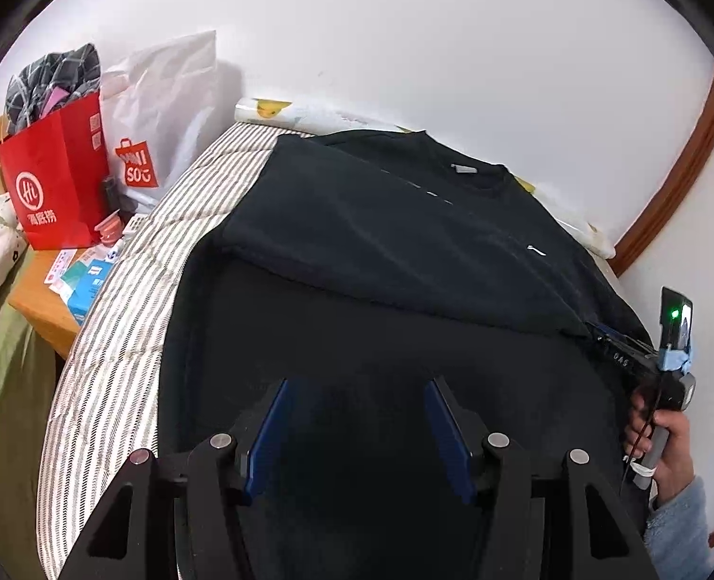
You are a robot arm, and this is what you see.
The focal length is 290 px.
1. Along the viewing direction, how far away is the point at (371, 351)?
I'd estimate 20 centimeters.
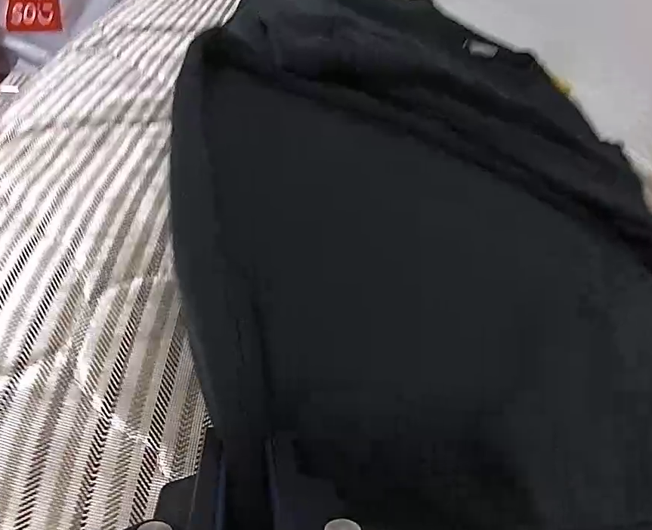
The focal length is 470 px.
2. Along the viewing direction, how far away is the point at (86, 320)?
I'd estimate 13 centimeters.
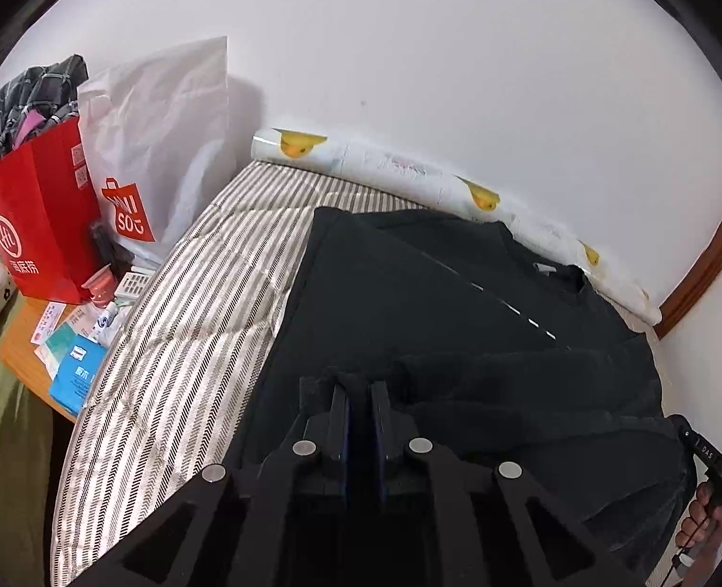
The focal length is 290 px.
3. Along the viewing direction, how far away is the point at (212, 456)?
I'd estimate 12 centimeters.
